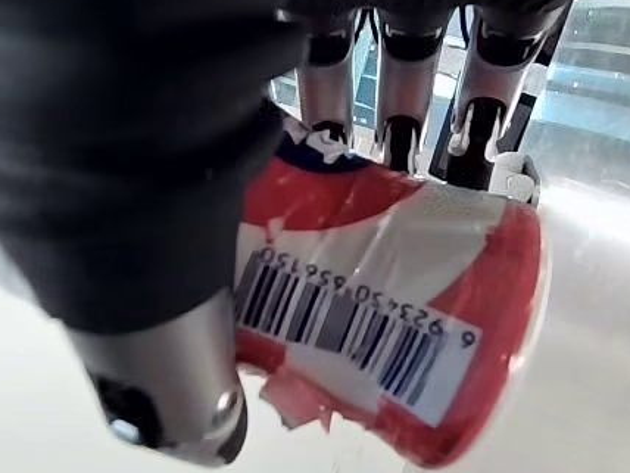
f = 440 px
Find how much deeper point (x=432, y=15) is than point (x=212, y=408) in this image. Point (x=432, y=15) is farther by 1.3 inches.
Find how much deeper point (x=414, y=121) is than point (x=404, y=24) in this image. Point (x=414, y=121) is farther by 1.4 inches.
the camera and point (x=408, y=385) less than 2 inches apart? No
